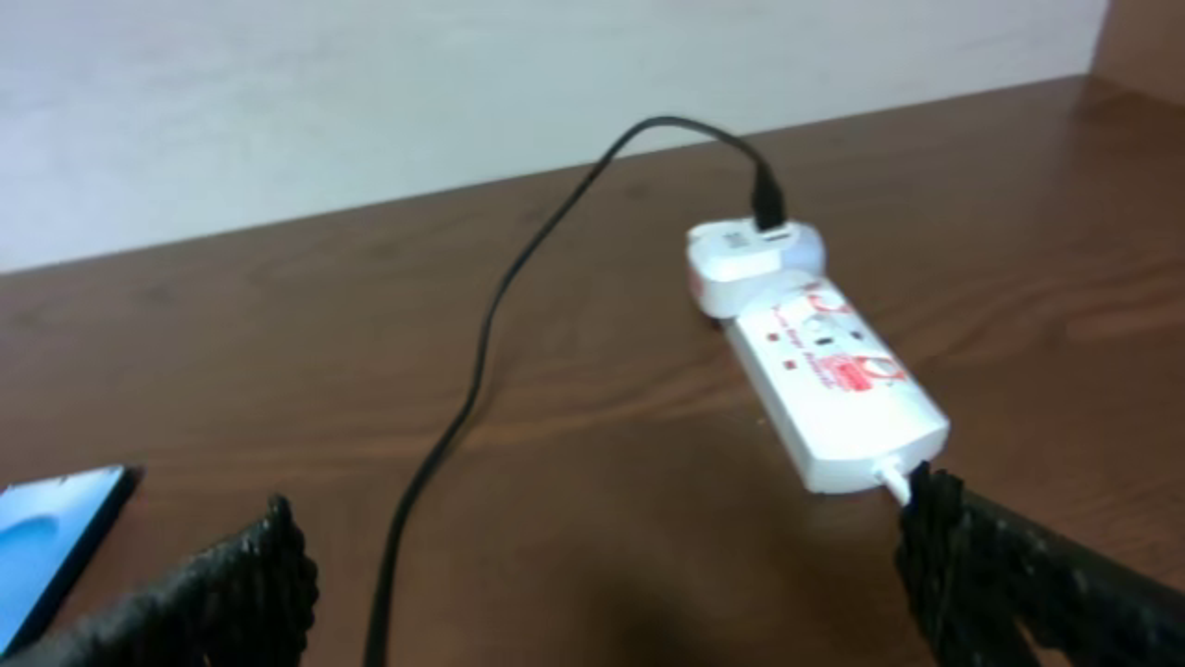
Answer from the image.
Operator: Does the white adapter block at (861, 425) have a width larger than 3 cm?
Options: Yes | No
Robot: Yes
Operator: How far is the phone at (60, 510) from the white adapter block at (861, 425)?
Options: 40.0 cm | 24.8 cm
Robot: 40.0 cm
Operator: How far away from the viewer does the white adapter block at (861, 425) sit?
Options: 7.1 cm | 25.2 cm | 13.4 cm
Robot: 25.2 cm
